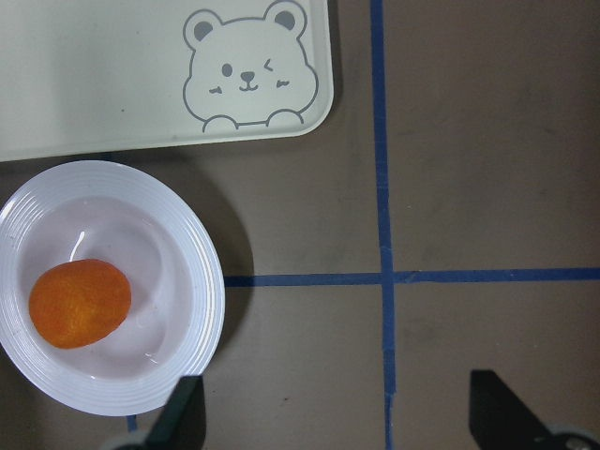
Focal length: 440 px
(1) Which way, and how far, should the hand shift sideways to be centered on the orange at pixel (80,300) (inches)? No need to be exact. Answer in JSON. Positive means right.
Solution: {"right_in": -7}
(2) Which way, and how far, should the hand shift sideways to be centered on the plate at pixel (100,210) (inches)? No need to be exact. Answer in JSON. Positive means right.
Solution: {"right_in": -7}
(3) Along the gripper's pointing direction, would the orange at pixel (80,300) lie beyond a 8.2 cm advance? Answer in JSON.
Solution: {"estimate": true}
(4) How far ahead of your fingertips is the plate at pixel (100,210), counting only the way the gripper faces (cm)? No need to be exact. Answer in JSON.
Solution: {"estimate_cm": 23}
